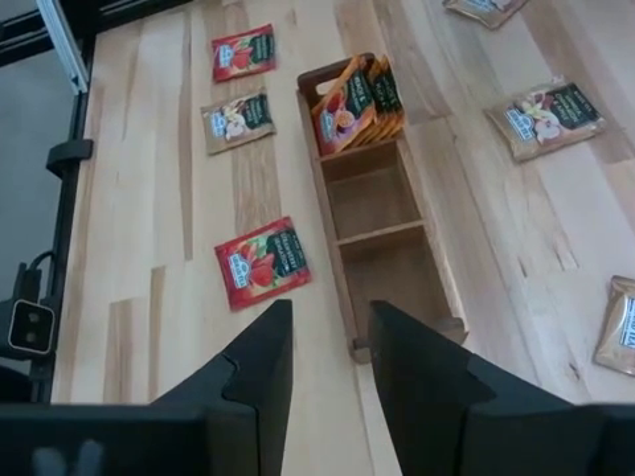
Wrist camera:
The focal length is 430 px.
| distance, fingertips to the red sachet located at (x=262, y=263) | 27.0 cm |
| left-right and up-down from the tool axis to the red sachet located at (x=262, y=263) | left: 3.5 cm, down: 9.6 cm |
